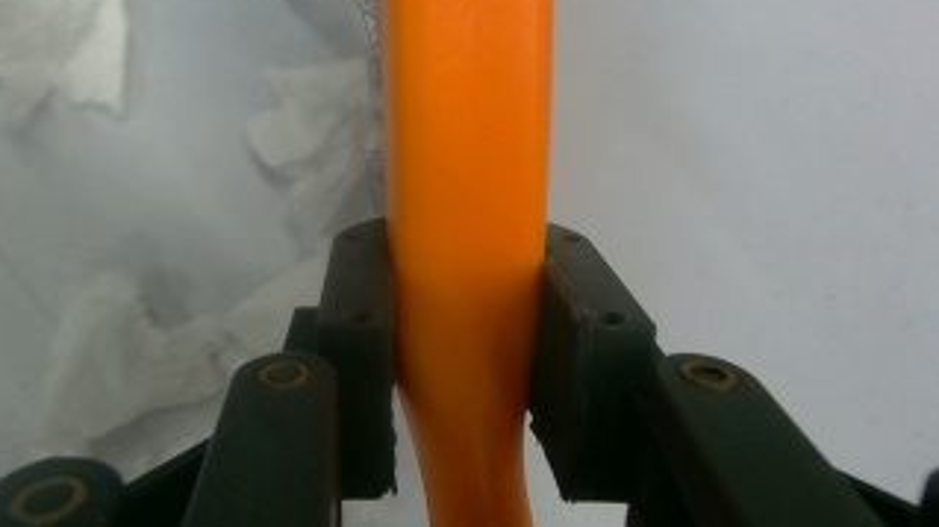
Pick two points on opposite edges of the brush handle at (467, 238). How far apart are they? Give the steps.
Real size ≈ 2.2 cm
Opposite edges: (390, 238), (546, 238)
Size in pixels = 546 − 390 = 156 px
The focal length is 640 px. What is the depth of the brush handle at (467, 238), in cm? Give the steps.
Distance from the camera = focal length × real size / size in pixels = 640 × 2.2 / 156 = 9.0 cm
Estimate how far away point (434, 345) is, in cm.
9.0
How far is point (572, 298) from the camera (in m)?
0.08
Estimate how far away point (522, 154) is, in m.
0.08
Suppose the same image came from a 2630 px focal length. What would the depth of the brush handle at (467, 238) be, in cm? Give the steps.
Distance from the camera = focal length × real size / size in pixels = 2630 × 2.2 / 156 = 37.1 cm
